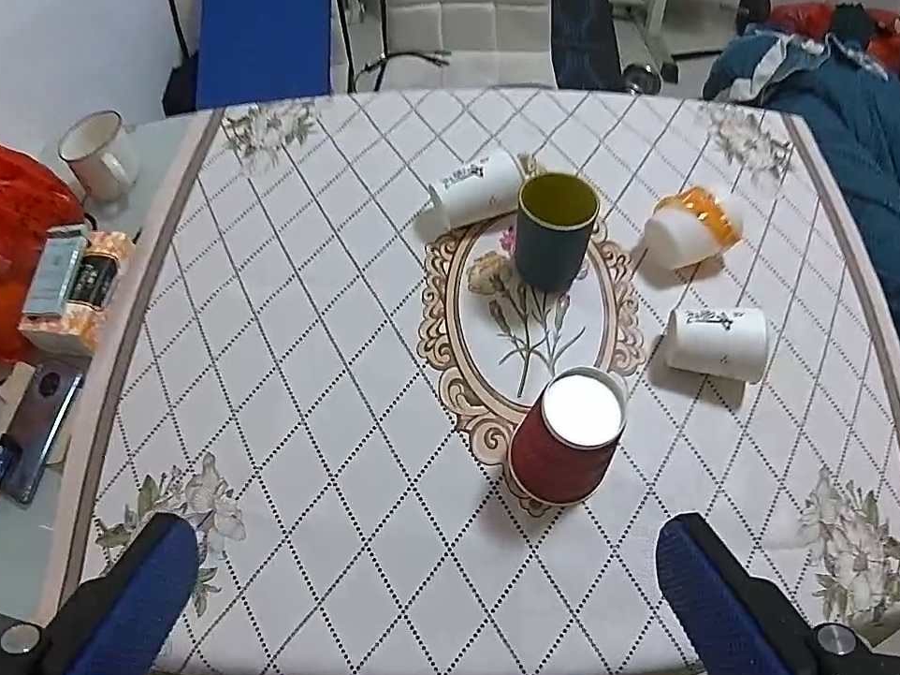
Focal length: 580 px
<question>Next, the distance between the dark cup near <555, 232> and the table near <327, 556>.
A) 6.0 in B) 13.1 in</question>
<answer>B</answer>
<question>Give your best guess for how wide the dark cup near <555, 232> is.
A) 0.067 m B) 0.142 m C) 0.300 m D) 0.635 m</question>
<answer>A</answer>
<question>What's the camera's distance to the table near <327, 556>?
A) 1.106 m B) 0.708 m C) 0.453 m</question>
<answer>C</answer>
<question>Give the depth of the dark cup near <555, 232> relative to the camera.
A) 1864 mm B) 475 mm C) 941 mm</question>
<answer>B</answer>
